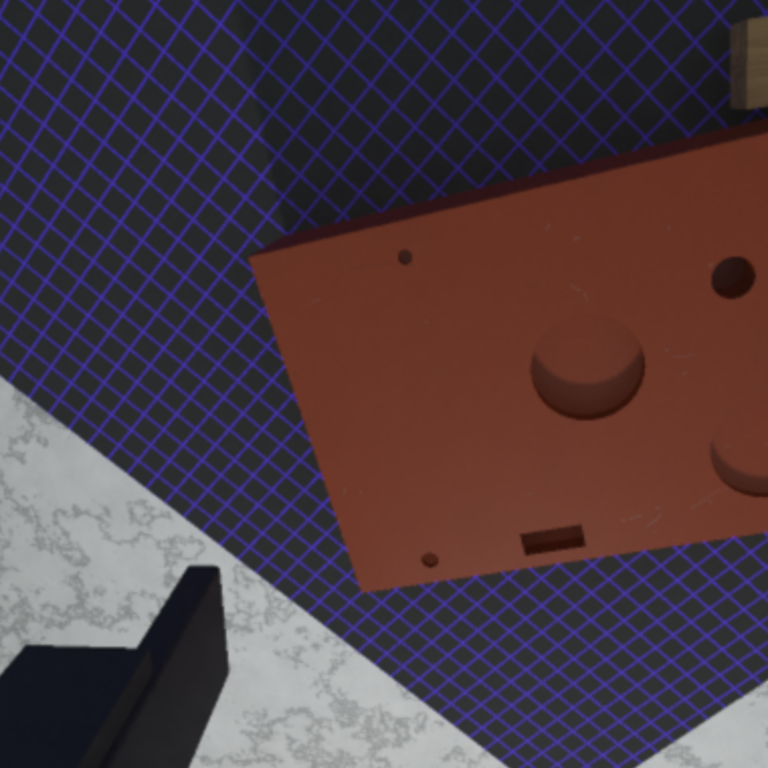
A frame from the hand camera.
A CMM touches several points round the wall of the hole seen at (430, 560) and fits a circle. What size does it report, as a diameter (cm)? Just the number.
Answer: 0.8
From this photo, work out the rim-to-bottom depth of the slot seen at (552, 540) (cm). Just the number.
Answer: 0.8
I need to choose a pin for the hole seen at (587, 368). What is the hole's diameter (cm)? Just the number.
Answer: 4.5
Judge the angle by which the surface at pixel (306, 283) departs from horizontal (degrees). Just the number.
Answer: 0
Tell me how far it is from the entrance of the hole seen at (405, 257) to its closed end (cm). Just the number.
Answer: 0.3
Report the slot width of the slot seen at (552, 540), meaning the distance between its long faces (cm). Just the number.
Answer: 1.1
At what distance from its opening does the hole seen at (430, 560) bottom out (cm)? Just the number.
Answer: 0.3
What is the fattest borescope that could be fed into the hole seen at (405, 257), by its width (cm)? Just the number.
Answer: 0.6
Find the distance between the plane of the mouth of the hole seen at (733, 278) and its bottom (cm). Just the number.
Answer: 1.6
